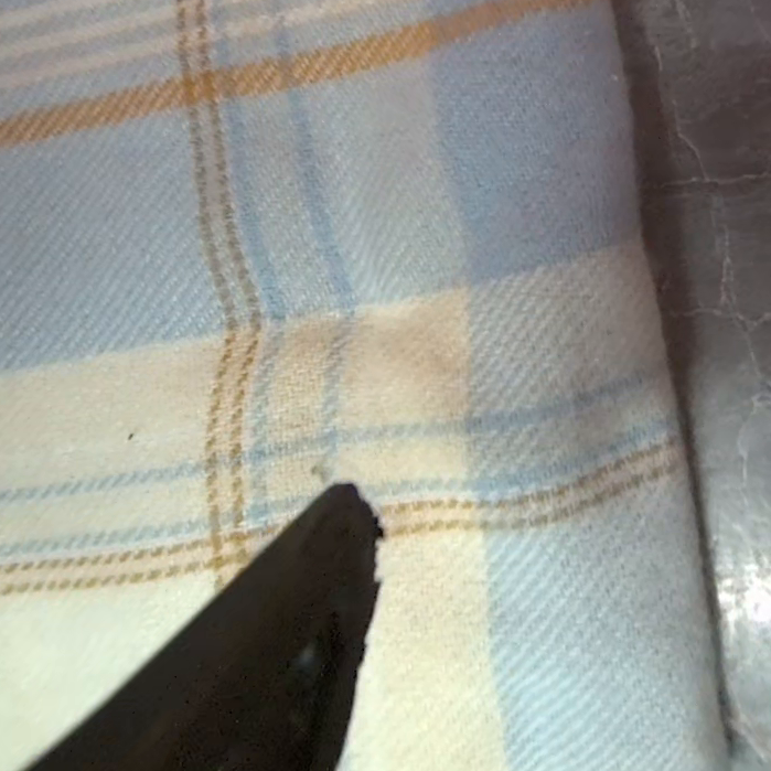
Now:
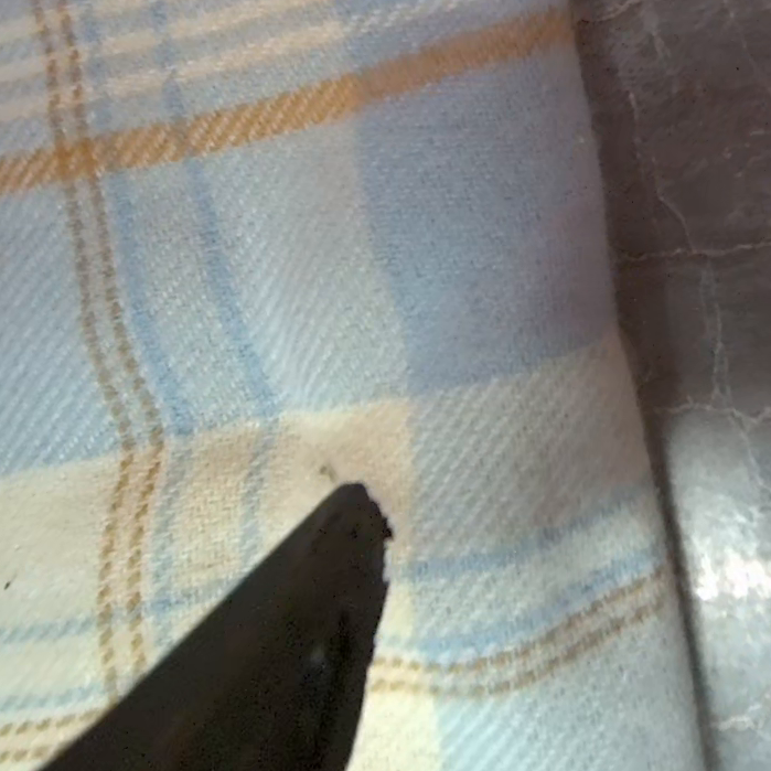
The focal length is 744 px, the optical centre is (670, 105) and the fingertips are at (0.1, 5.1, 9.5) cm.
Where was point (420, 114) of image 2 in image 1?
[484, 51]
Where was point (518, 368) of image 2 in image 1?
[560, 259]
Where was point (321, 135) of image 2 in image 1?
[401, 70]
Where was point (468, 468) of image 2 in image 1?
[516, 341]
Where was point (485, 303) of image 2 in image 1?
[533, 207]
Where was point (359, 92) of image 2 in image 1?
[434, 35]
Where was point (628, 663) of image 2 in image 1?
[645, 511]
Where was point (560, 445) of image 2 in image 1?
[593, 323]
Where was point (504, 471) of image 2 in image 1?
[546, 343]
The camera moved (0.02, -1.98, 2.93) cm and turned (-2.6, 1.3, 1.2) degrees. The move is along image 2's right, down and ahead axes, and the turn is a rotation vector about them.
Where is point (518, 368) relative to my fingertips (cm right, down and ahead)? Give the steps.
Match in image 1: (560, 259)
Lens distortion: small
Corrected for the turn = (560, 259) rotated by (2.6, -1.3, -1.2) degrees = (547, 227)
Parallax in y = 227 - 368 = -141 px
Pixels from centre = 227 - 105 = 122 px
Depth = (focal length × move down - pixels from centre × move ahead) / parallax = (744 × (-1.98) - 122 × 2.93) / (-141) = (-1473.12 - 357.46) / (-141) = -1830.58 / (-141) = 13.0 cm
Right of the camera ≈ -2.7 cm
Down from the camera ≈ 4.3 cm
From the fingertips = (right, down, depth) - fingertips = (-2.7, 4.3, 13.0) - (0.1, 5.1, 9.5) = (-2.8, -0.8, 3.5) cm
Between the fingers? no
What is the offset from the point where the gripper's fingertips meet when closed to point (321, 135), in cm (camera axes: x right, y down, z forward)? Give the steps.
Match in image 1: (401, 70)
Lens distortion: small
Corrected for the turn = (401, 70) rotated by (2.6, -1.3, -1.2) degrees = (380, 42)
Parallax in y = 42 - 135 = -93 px
Pixels from centre = 42 - 105 = -63 px
Depth = (focal length × move down - pixels from centre × move ahead) / parallax = (744 × (-1.98) - (-63) × 2.93) / (-93) = (-1473.12 - (-184.59)) / (-93) = -1288.53 / (-93) = 13.9 cm
Right of the camera = (x - centre x) × depth / focal length = (321 - 670) × 13.9 / 744 = -6.5 cm
Down from the camera = (y - centre y) × depth / focal length = (135 - 105) × 13.9 / 744 = 0.6 cm
From the fingertips = (right, down, depth) - fingertips = (-6.5, 0.6, 13.9) - (0.1, 5.1, 9.5) = (-6.6, -4.5, 4.4) cm
Between the fingers? no
